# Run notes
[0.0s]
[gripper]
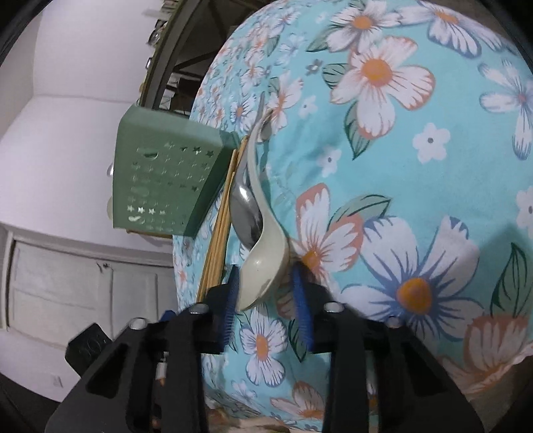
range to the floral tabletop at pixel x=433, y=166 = 6 cm
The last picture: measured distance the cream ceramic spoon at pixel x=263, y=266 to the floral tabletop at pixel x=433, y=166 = 11 cm
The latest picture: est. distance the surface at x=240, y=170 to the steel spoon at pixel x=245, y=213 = 4 cm
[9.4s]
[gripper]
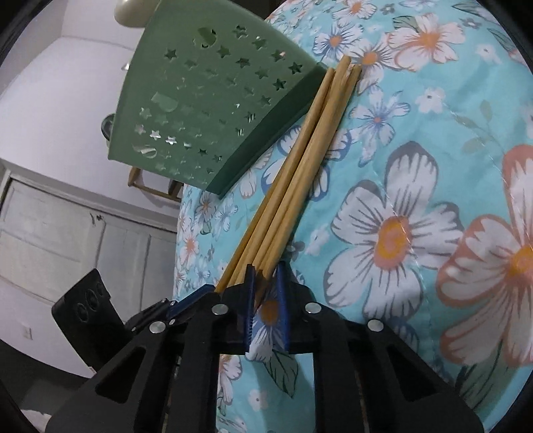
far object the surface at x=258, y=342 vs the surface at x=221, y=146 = the surface at x=221, y=146
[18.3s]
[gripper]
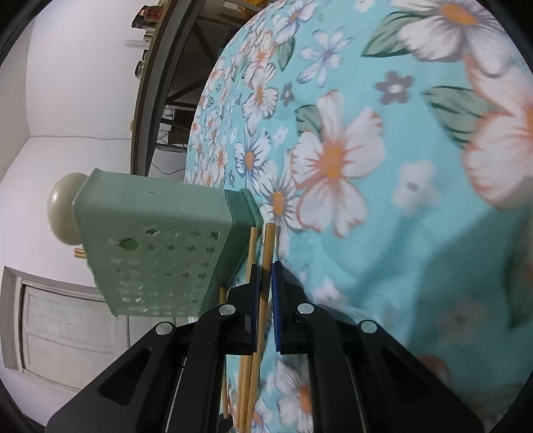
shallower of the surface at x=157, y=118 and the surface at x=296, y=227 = the surface at x=296, y=227
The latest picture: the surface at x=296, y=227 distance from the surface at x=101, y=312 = 179 cm
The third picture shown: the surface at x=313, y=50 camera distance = 10 cm
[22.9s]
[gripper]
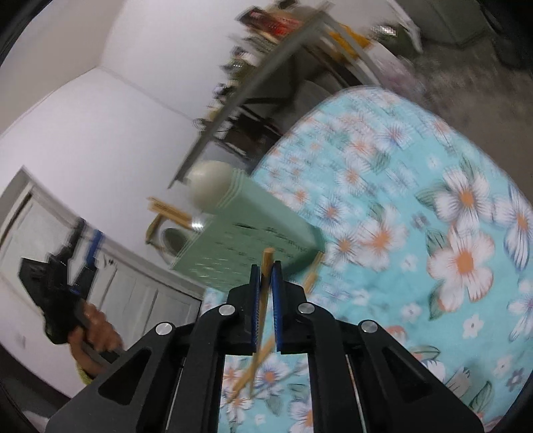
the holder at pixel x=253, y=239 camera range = 24 cm
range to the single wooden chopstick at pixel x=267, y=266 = 12 cm
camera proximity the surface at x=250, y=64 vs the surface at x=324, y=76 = the surface at x=250, y=64
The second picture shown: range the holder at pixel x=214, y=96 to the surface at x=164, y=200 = 138 cm
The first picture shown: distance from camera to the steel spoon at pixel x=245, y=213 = 16 cm
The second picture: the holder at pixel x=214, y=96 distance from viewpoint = 14 cm
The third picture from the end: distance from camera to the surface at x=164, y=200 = 134 cm
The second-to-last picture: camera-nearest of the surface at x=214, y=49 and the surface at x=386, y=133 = the surface at x=386, y=133
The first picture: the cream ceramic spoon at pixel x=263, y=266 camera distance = 13 cm
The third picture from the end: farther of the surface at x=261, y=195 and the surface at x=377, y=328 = the surface at x=261, y=195
